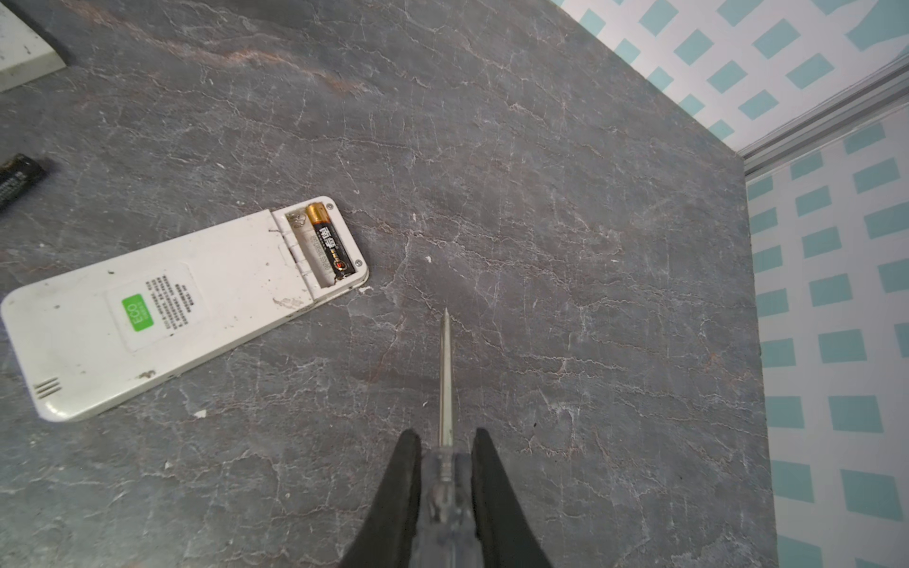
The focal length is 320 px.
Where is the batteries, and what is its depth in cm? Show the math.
Position in the image: (330, 244)
Opposite edges: (313, 203), (346, 276)
Span in pixels = √((346 - 313)² + (276 - 203)²) = 80 px
Actual span ≈ 4.4 cm
Depth = focal length × actual span / span in pixels = 320 × 4.4 / 80 = 17.6 cm
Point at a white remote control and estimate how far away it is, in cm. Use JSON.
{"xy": [162, 306], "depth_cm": 14.4}
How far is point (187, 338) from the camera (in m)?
0.144
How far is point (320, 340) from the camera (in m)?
0.179
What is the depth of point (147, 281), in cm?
14.5
